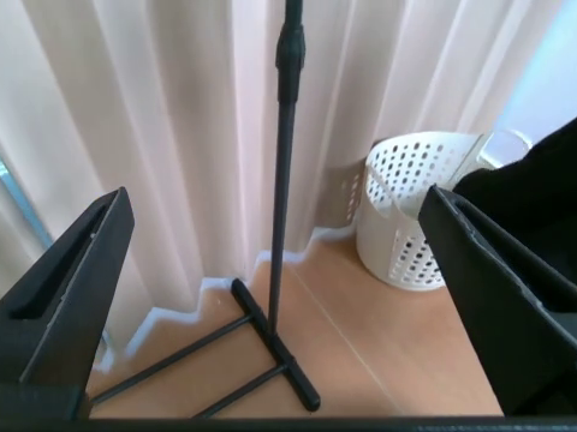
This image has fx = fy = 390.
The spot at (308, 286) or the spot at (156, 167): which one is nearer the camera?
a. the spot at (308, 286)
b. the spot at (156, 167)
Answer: b. the spot at (156, 167)
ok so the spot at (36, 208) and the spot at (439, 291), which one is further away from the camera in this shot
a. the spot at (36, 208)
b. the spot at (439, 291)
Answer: b. the spot at (439, 291)
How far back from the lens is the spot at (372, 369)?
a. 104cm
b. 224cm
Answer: a. 104cm
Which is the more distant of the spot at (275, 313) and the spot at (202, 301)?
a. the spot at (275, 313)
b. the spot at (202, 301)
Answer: b. the spot at (202, 301)
